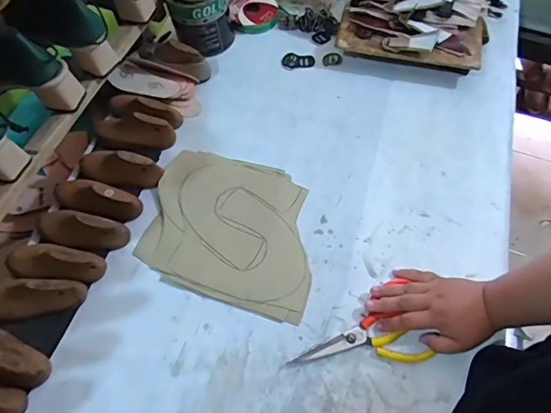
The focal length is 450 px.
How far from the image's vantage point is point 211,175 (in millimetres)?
722

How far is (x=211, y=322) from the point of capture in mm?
632

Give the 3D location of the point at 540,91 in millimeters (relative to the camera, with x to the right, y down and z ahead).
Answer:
(785, -340, 1276)

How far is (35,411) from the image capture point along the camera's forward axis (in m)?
0.596

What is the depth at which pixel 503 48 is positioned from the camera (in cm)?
83.6

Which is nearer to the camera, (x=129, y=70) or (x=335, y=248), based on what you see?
(x=335, y=248)

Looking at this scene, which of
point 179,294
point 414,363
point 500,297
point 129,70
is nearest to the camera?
point 500,297

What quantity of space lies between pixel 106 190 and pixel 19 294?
17.2cm

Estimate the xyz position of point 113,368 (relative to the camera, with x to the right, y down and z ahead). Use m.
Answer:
(-0.208, 0.209, 0.617)

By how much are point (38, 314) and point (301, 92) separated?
52.8cm

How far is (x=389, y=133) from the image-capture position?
0.754m

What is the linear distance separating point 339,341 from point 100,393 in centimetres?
30.9

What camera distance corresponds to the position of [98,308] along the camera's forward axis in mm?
658

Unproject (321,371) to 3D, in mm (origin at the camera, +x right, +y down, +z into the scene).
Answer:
(60, 211, 593)

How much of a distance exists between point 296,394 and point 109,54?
1.820 ft

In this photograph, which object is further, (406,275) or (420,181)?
(420,181)

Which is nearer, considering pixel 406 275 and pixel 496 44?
pixel 406 275

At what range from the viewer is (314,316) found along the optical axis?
0.625 meters

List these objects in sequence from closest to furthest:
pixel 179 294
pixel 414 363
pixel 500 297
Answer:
pixel 500 297, pixel 414 363, pixel 179 294

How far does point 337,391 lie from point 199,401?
6.86 inches

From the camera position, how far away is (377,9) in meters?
0.805

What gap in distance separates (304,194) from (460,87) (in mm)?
363

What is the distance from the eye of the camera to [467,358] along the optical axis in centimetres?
57.1
